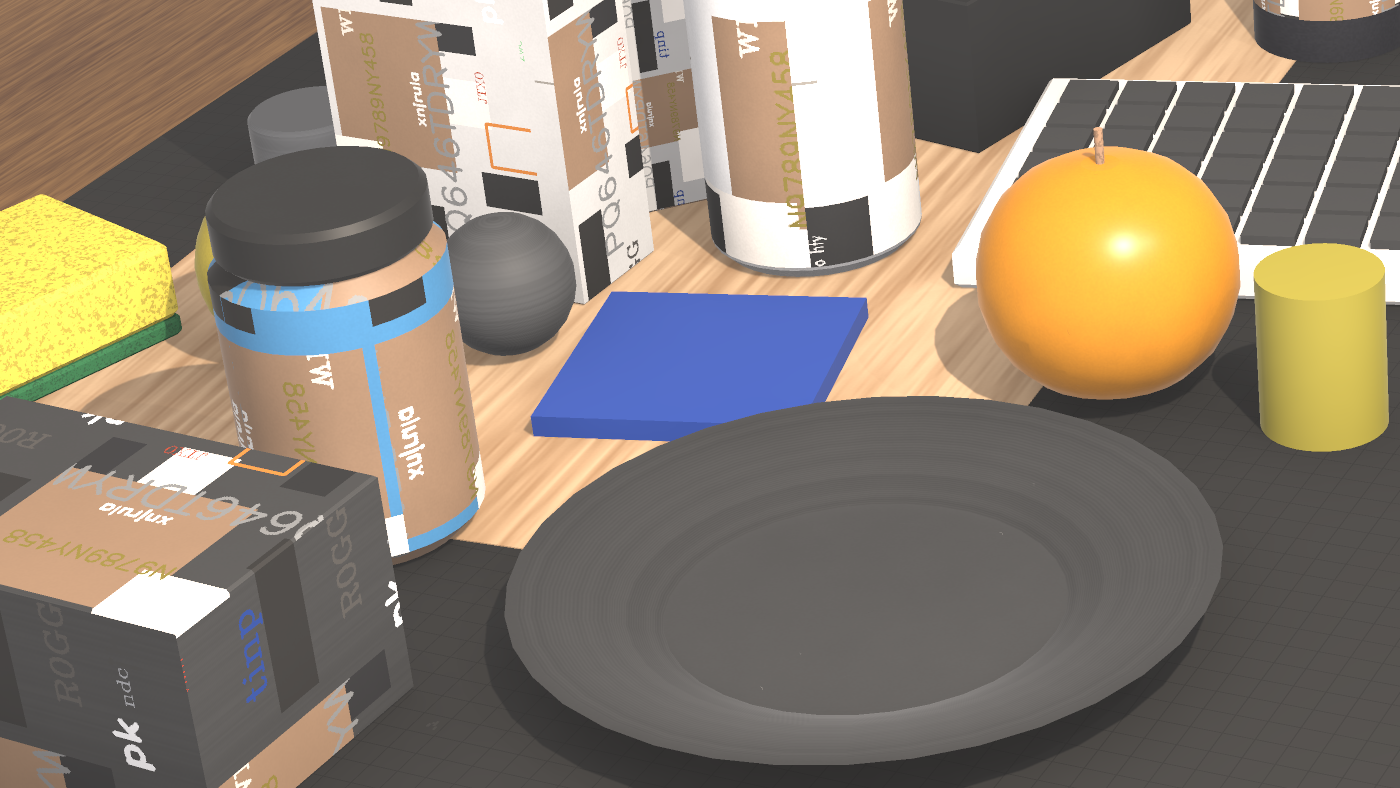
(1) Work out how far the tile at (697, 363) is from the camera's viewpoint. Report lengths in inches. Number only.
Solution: 42.2
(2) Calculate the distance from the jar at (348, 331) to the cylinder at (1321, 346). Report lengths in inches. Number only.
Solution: 10.2
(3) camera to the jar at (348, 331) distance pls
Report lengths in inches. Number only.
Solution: 37.7
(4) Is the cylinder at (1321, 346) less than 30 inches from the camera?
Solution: No.
